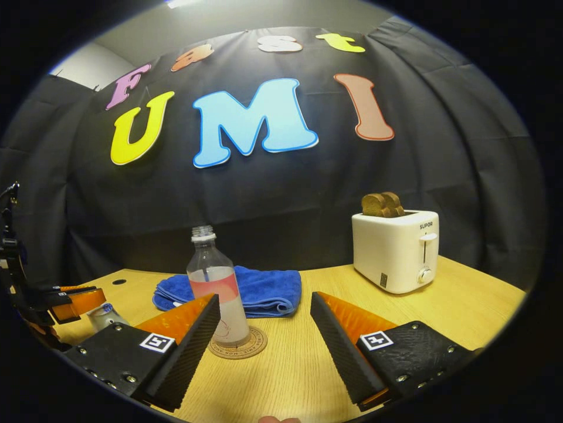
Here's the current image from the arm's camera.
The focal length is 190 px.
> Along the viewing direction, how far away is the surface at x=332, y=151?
484 millimeters.
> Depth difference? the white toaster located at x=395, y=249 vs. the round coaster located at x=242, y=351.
91 millimeters.
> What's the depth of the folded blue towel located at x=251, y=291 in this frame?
344 millimeters.
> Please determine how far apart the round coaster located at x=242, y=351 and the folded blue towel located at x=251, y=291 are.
163 millimeters.
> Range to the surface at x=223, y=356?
171 millimeters.
